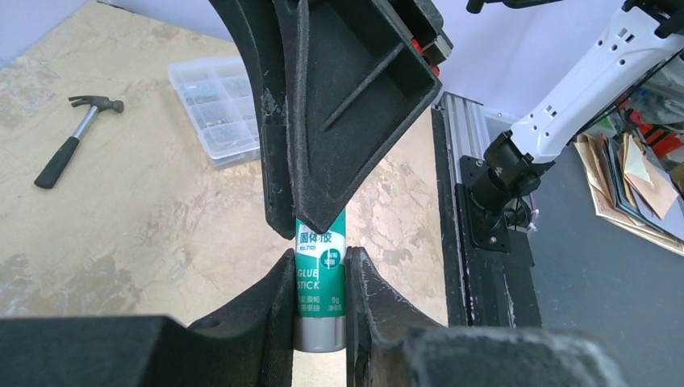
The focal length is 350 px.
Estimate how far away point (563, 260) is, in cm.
58.9
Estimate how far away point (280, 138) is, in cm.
14.5
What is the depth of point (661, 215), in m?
0.692
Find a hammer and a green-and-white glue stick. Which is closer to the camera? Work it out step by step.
Hammer: at (101, 104), depth ≈ 50.9 cm
Green-and-white glue stick: at (321, 247), depth ≈ 12.3 cm
Comparison: 12.3 < 50.9
Closer: green-and-white glue stick
